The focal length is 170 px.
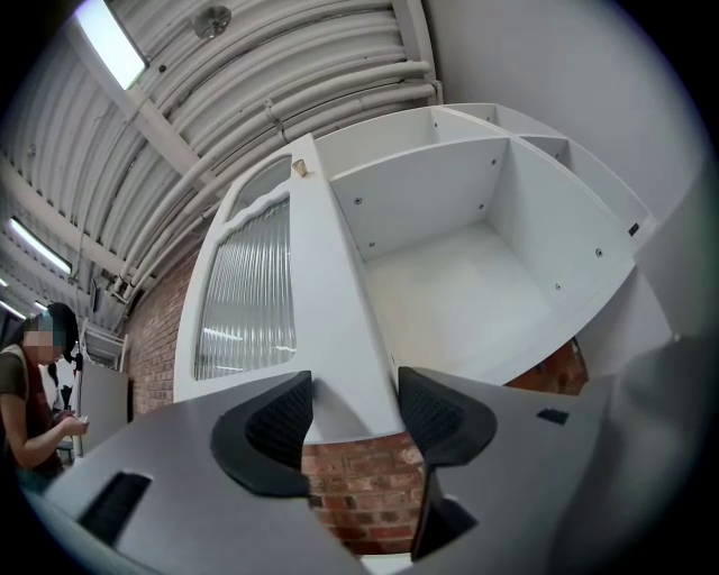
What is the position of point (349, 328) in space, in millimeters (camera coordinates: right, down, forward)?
(-5, 27, 106)

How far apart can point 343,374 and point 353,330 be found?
28 mm

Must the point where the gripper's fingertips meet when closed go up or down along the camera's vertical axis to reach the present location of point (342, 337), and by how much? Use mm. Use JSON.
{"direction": "up", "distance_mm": 21}

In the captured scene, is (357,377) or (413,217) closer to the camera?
(357,377)

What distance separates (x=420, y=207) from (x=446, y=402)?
0.37 m

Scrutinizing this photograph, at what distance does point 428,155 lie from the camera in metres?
0.24

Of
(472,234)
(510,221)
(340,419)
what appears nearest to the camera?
(340,419)

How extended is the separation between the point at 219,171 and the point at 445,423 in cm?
163.5

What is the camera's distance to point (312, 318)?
0.373 feet

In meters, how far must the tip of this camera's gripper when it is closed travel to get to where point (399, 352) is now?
0.26

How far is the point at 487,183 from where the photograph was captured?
11.93 inches

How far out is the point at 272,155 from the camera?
37.6 centimetres

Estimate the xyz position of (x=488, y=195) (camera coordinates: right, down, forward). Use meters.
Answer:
(0.332, -0.232, 0.336)

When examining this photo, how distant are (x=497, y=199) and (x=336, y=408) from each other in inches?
20.82

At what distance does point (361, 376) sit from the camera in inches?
3.74

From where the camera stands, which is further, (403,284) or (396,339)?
(403,284)

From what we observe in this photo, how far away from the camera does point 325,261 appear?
12.7 cm

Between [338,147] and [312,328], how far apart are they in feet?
1.85

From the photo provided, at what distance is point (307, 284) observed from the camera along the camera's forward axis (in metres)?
0.12

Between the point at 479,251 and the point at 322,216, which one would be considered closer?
the point at 322,216

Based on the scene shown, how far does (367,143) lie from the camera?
1.440 feet

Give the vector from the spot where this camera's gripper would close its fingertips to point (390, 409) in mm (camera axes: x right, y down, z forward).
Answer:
(11, 16, -27)

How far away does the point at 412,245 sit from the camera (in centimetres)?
43.3

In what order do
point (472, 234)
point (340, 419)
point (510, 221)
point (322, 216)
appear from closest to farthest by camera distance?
1. point (340, 419)
2. point (322, 216)
3. point (510, 221)
4. point (472, 234)

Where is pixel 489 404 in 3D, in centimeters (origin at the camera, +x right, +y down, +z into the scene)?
(4.5, 4.0, 4.2)

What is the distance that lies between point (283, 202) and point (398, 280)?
29.6cm

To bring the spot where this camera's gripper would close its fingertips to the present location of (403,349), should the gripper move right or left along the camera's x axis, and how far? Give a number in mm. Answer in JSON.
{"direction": "right", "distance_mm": 89}
